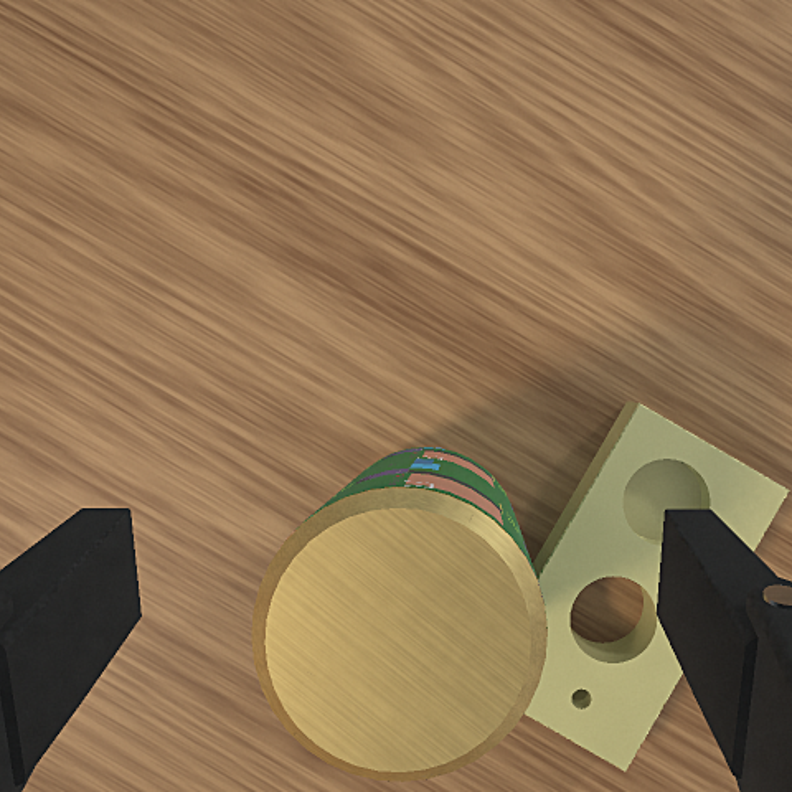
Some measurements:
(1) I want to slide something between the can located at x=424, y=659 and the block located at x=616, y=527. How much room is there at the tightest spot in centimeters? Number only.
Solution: 0.6
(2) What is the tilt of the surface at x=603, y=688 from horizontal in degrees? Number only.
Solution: 0
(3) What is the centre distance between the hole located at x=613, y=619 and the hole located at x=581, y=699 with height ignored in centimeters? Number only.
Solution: 2.9
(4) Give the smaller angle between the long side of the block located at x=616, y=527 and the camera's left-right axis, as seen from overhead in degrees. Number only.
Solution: 60
